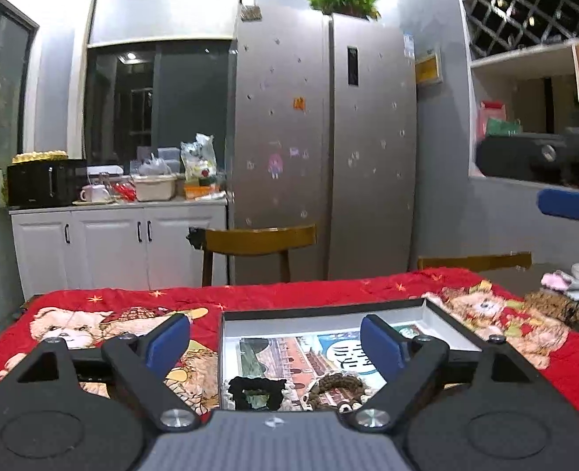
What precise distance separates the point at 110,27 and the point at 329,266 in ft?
7.11

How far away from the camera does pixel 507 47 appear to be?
3.161ft

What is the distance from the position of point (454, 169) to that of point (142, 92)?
1.98 m

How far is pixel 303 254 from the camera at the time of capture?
153.8cm

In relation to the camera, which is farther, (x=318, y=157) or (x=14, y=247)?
(x=14, y=247)

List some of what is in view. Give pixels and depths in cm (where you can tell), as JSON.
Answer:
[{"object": "brown braided ring", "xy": [333, 383]}, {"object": "shallow dark-rimmed box", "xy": [320, 310], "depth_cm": 46.2}, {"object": "wooden chair", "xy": [258, 241], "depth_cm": 116.9}, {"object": "red bear-print cloth", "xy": [99, 317], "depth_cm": 45.7}, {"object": "black scrunchie", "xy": [256, 386], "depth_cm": 29.9}]

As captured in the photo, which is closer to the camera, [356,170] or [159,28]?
[356,170]

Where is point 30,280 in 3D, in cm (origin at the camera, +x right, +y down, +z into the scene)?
(-159.0, 27.1, 156.3)

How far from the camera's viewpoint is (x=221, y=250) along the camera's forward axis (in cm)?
116.1

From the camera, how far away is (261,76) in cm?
133.1

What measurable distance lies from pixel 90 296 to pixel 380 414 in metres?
0.61

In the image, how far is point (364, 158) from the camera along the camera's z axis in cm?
151.7

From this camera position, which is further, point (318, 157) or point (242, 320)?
point (318, 157)

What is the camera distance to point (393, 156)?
155.4 cm

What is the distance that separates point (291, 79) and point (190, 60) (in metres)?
1.04

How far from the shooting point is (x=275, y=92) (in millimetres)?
1360

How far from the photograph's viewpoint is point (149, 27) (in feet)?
5.93

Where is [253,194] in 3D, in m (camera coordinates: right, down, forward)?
(-0.155, -0.180, 1.431)
